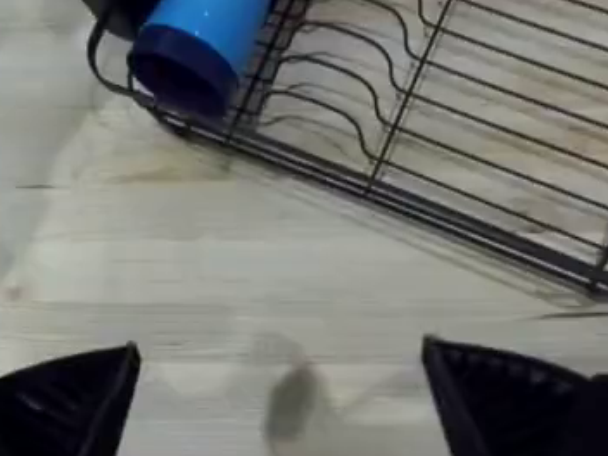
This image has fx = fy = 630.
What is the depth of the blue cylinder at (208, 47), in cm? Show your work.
Real size: about 7.2 cm
Endpoints: (142, 23), (248, 62)
Size in the image = sqrt((248 - 142)^2 + (62 - 23)^2) = 113 px
Distance = focal length * real size / size in the image = 630 * 7.2 / 113 = 40.1 cm
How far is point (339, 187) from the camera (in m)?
0.464
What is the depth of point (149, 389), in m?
0.458
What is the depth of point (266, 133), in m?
0.479
